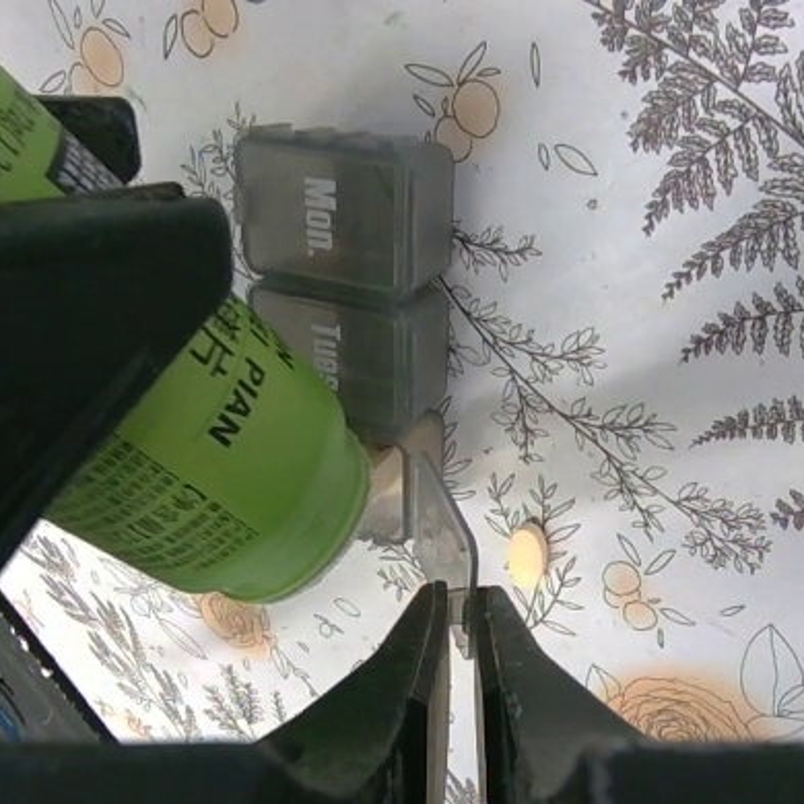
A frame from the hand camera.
- Please estimate how far the small beige pill lies ahead of the gripper tips along its pointing axis. Give it in centimeters.
= 3.6
- What left-right shift would put the TCP in line with the small beige pill? Give it in centimeters.
= right by 1.7
- Horizontally speaking, is the green bottle located at (227, 485) right of the tool tip? Reply YES or NO.
= NO
- Are the gripper and the grey pill organizer located at (347, 215) aligned to within 2cm? Reply YES or NO.
= NO
- Depth of the grey pill organizer located at (347, 215) from the viewer? Give it in centimeters.
= 15.1
- distance from camera to the green bottle located at (227, 485)? Give it in centimeters.
= 13.0
